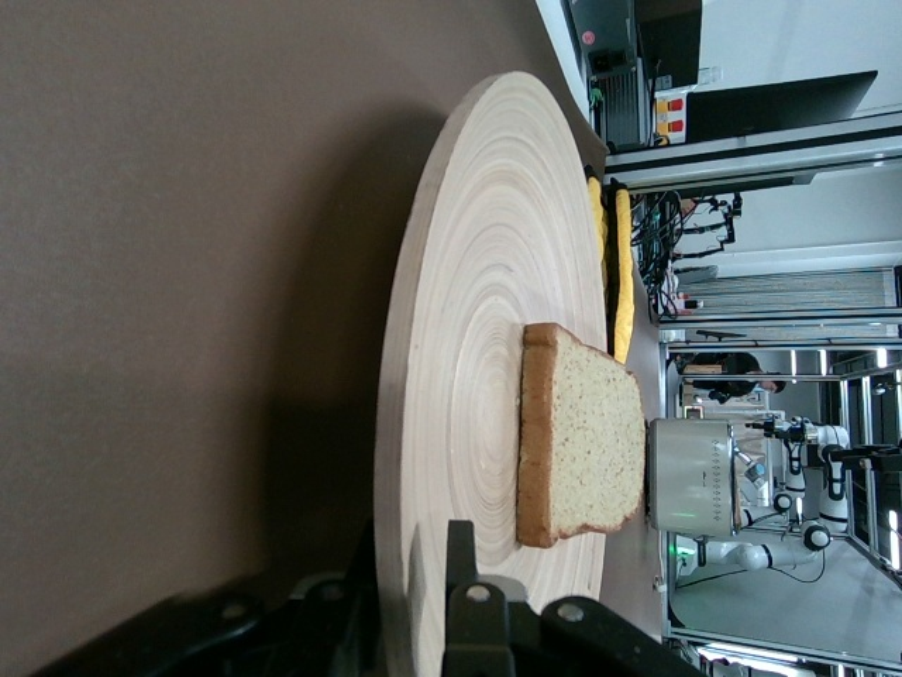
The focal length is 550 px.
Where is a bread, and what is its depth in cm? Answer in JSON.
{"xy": [581, 478], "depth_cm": 30.3}
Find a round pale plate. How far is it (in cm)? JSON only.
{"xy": [499, 253], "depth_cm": 25.0}
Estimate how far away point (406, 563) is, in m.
0.122
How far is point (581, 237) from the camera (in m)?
0.333
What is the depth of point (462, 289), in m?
0.210
